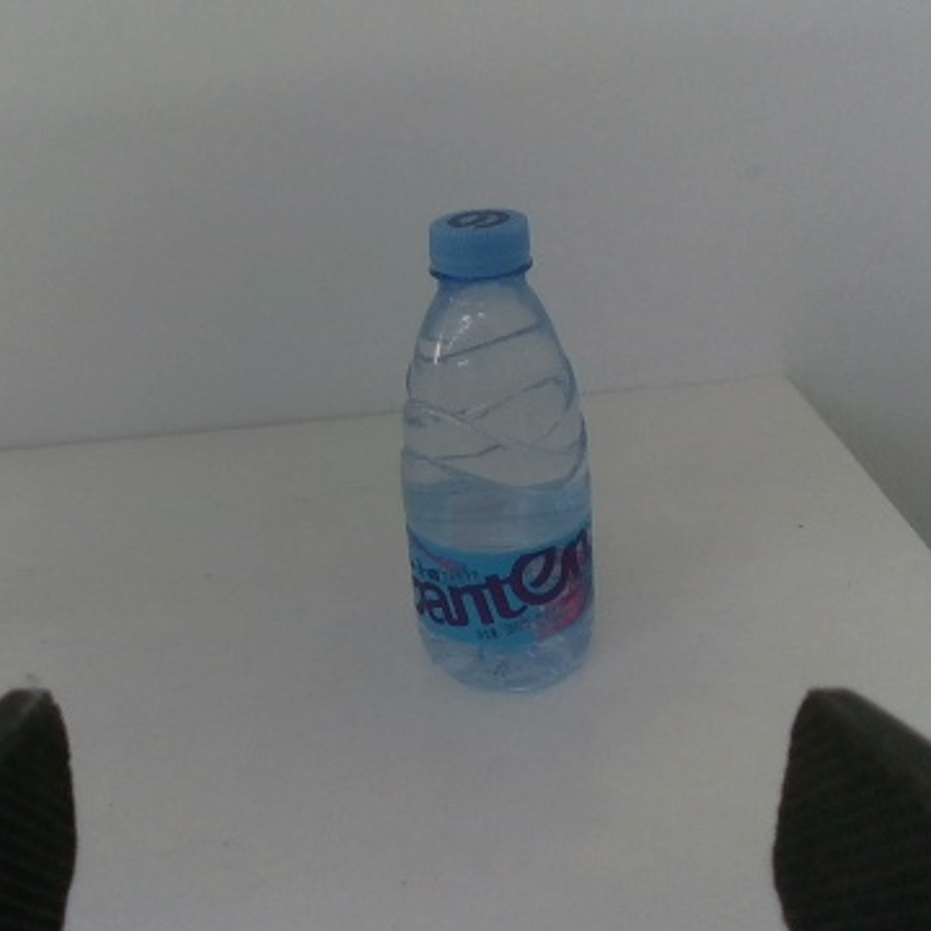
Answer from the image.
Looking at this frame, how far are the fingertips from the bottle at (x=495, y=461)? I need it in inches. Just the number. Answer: 10.1
